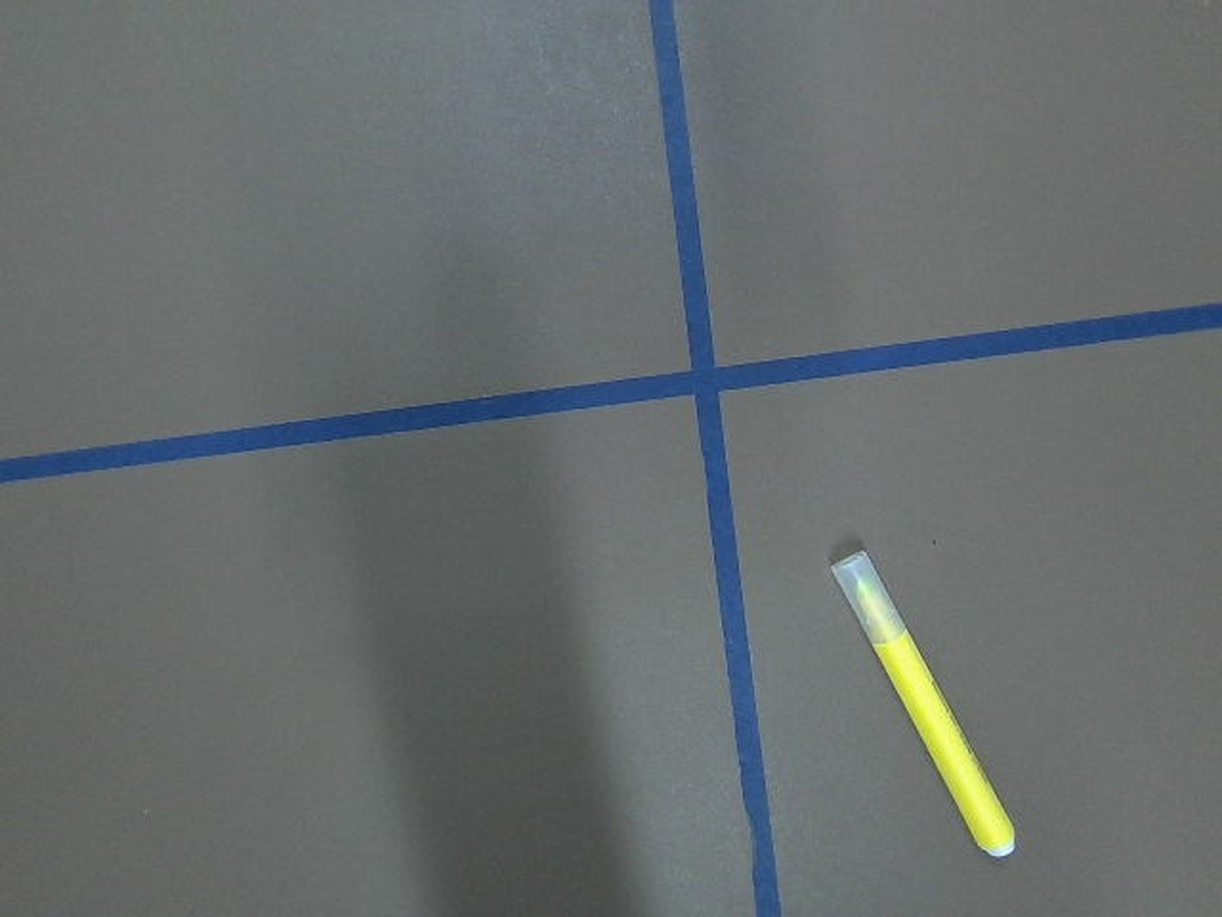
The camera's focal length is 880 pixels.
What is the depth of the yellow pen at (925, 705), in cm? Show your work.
True size ≈ 13.7 cm
Opposite edges: (847, 559), (1006, 855)
Apparent size = √((1006 - 847)² + (855 - 559)²) = 336 px
Distance = focal length · true size / apparent size = 880 · 13.7 / 336 = 35.9 cm
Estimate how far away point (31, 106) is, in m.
0.387
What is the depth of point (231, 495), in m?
0.385
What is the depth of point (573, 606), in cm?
37.7
